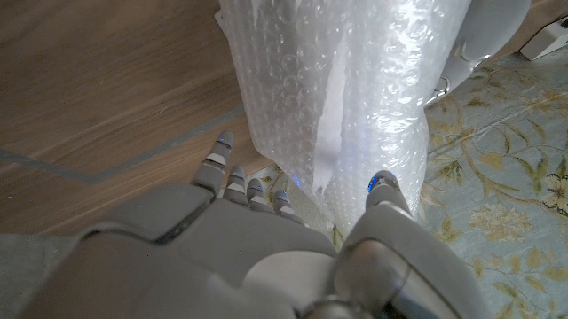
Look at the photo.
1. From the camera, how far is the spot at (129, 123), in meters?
0.288
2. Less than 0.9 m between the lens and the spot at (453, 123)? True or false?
true
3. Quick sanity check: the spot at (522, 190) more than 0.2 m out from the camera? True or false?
true
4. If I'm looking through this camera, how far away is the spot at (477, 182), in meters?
0.427
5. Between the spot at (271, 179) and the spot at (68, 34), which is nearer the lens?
spot at (68, 34)
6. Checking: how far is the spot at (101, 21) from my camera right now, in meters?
0.187
